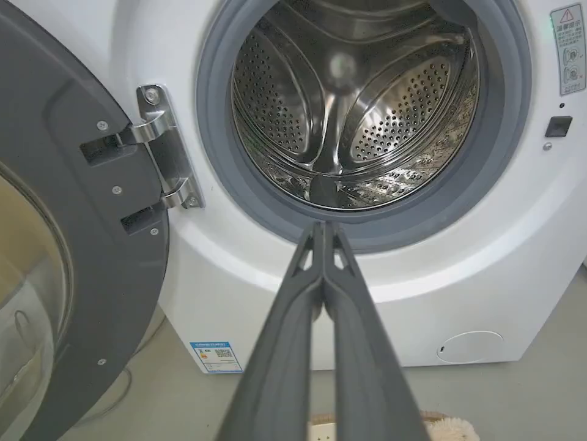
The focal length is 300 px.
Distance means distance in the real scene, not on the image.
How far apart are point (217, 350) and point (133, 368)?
25.7cm

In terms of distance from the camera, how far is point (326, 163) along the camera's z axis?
0.751 m

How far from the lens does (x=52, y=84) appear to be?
23.1 centimetres

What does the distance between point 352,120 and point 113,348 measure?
1.984ft

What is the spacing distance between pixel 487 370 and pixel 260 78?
0.750 metres

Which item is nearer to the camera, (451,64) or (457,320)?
(457,320)

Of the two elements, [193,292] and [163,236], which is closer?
[163,236]

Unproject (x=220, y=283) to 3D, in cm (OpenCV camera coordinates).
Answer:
(-10.1, 8.8, 43.9)

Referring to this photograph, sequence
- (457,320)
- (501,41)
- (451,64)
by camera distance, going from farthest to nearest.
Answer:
(451,64) → (457,320) → (501,41)

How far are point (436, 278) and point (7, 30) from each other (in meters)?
0.495

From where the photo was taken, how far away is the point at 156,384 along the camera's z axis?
644 millimetres

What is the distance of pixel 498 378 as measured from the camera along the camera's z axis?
53.7 cm

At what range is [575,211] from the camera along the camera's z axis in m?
0.315

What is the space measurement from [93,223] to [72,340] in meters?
0.124

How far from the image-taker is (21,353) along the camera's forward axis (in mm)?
224

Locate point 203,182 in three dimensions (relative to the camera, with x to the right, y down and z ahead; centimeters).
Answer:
(-10.5, -4.4, 36.8)

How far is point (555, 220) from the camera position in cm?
32.6

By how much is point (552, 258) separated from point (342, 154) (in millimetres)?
490

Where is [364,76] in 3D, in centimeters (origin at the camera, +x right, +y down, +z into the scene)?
(15.1, -31.1, 62.8)

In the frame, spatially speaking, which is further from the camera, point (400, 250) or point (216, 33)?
point (400, 250)

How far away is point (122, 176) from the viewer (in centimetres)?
28.7

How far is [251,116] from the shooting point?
0.670m

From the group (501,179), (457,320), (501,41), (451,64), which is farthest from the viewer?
(451,64)
